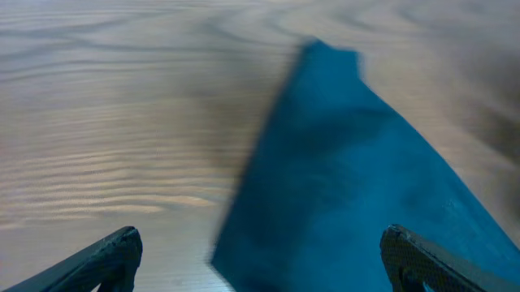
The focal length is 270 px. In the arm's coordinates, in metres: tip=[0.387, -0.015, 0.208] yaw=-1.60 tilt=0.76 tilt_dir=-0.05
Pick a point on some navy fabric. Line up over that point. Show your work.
Navy fabric: at (347, 175)
Spot straight below the gripper: (256, 232)
Error right in the image: about 0.110 m
Error up in the image: about 0.067 m
Image right, in the arm's axes = (cos(yaw), sin(yaw)) = (cos(-1.60), sin(-1.60)) = (-0.029, -1.000)
Image up, in the arm's axes = (-sin(yaw), cos(yaw)) = (1.000, -0.029)
Move = error right * image right + error up * image up = 0.110 * (-0.029, -1.000) + 0.067 * (1.000, -0.029) = (0.064, -0.112) m
Target = tip + move = (0.387, -0.015) + (0.064, -0.112) = (0.451, -0.127) m
Length of the move = sqrt(0.064^2 + (-0.112)^2) = 0.129 m
Lined up before moving (within 0.02 m)? 0.129 >= 0.02, so no
